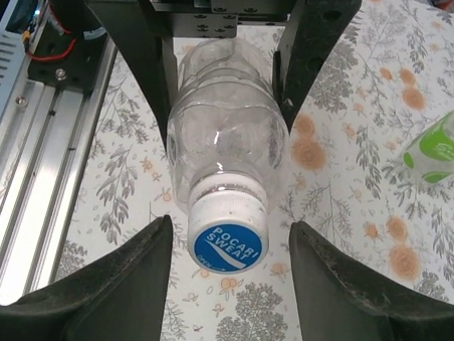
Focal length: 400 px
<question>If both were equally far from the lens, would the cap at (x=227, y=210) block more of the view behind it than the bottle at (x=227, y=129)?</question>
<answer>No</answer>
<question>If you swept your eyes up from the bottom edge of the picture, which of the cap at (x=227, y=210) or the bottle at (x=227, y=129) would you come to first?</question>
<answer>The cap</answer>
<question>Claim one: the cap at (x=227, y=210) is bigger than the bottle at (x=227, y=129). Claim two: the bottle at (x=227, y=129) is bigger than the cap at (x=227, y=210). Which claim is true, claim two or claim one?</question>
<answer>Claim two</answer>
